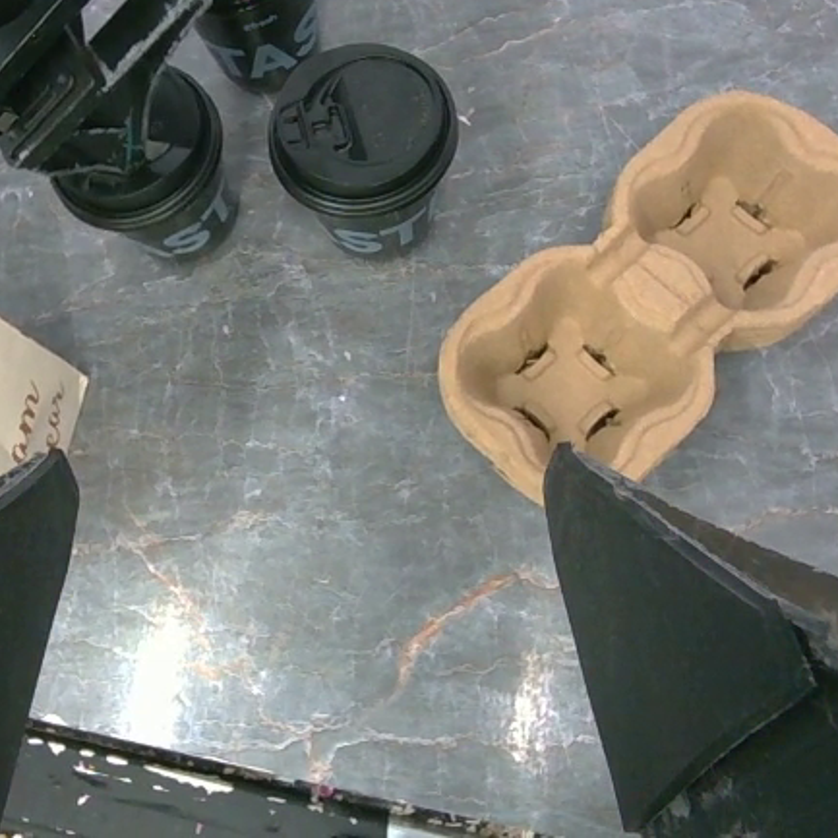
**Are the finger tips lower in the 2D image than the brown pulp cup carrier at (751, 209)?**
Yes

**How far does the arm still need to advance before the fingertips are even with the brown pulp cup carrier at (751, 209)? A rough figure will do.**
25 cm

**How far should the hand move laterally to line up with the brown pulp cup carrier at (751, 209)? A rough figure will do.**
Right by 22 cm

